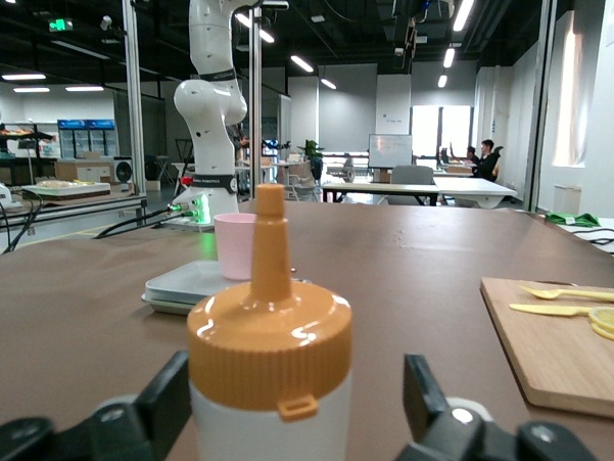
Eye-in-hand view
sideways alignment to the bottle near (271,383)	Left 7 mm
range to the bottle near (271,383)	116 mm
